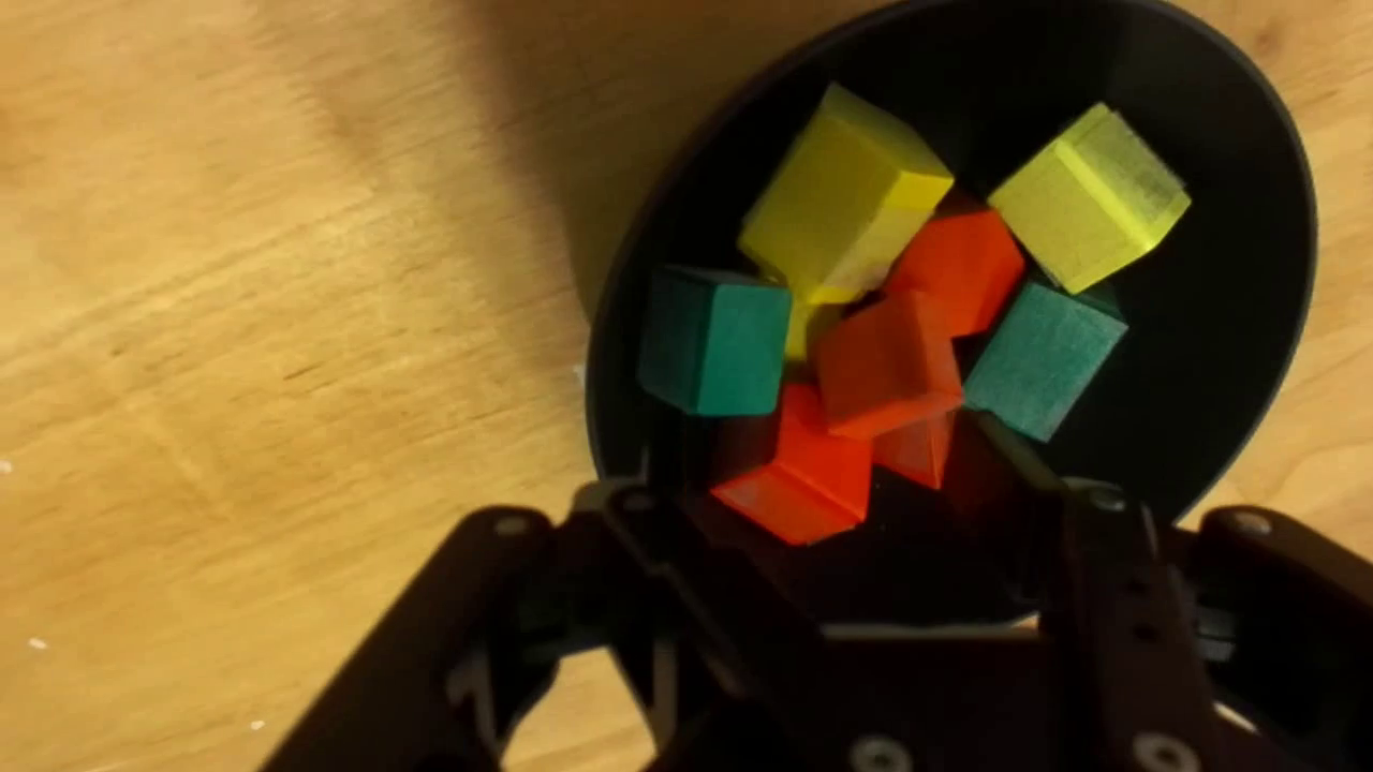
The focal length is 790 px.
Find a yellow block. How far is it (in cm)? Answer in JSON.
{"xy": [1094, 202], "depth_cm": 17.9}
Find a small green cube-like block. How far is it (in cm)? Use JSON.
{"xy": [717, 314], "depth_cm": 18.3}
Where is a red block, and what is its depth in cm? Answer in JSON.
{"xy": [798, 494], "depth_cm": 20.9}
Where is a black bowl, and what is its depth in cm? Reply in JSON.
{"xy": [993, 68], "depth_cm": 18.8}
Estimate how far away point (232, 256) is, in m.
0.212
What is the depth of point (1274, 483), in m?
0.305
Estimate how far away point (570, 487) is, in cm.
26.3
